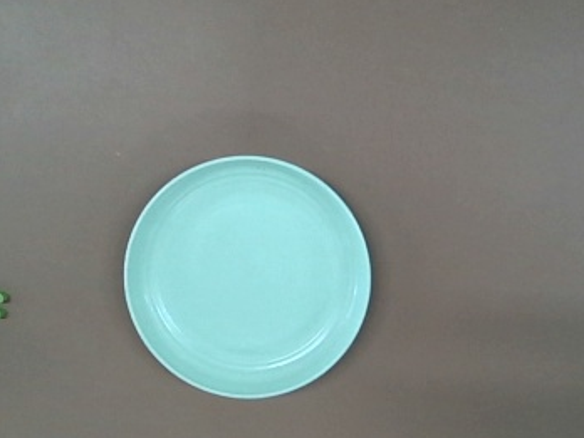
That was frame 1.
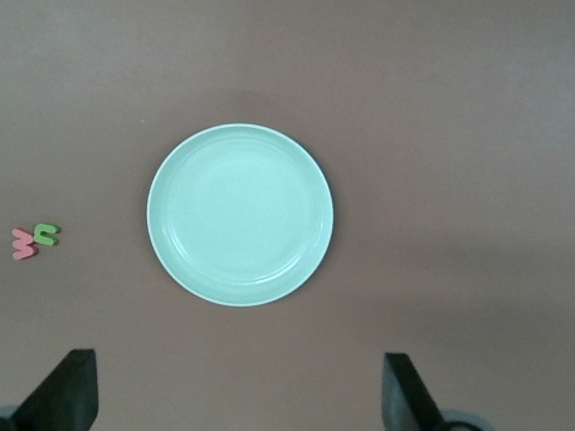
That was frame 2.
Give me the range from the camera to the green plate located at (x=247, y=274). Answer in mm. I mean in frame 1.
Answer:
542
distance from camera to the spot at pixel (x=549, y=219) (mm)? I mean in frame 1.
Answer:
531
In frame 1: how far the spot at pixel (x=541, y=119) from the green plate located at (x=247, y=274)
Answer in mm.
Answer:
270
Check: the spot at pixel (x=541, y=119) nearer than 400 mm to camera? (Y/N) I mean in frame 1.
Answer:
N
